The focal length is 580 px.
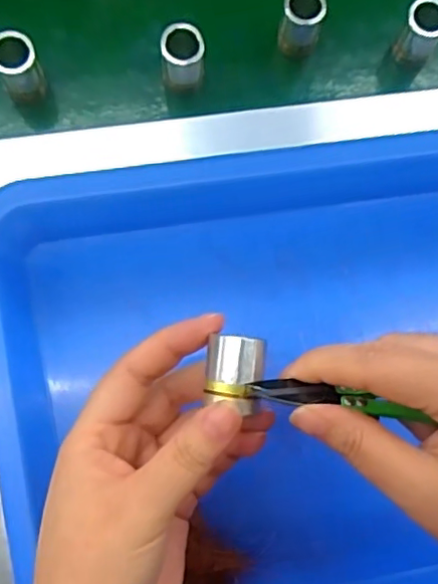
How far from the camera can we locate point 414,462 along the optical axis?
0.19m

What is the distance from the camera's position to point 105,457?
0.22 m

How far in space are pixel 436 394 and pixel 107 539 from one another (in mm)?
124

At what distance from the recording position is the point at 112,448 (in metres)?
0.22

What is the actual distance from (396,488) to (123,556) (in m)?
0.10

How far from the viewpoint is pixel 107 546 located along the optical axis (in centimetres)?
19.5

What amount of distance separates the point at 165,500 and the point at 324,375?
74 mm

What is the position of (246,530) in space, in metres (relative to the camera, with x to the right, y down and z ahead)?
(0.015, 0.128, 0.296)

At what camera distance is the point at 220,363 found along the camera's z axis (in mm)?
220

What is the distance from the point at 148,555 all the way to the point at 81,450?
0.158 feet

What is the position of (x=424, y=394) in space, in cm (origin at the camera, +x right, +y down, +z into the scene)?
(7.0, 3.5, 19.2)

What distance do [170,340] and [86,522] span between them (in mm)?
75

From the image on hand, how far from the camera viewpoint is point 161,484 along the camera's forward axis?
20.3 centimetres

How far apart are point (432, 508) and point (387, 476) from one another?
0.02 meters

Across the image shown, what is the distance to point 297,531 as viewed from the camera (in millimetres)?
298

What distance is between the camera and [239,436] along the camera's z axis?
0.763 feet

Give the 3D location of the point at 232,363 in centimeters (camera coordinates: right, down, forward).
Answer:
(0.5, 2.8, 21.9)

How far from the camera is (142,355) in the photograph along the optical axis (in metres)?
0.23
